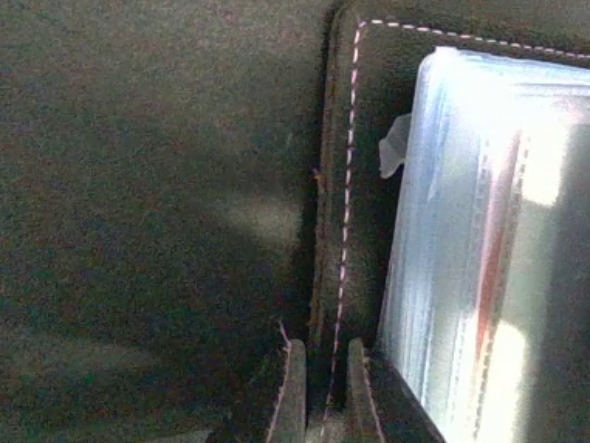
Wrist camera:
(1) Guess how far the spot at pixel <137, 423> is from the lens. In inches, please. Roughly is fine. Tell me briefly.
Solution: 4 inches, roughly.
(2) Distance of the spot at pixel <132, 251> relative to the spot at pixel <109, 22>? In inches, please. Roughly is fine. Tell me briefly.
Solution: 1 inch
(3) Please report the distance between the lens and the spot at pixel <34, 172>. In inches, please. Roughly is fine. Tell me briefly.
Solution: Maybe 3 inches.
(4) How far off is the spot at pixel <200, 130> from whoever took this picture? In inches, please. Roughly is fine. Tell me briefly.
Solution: Maybe 3 inches.
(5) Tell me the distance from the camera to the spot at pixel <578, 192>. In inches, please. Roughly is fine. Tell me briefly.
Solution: 3 inches or so.
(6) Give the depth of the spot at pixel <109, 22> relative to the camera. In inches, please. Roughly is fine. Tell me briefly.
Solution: 3 inches from the camera.
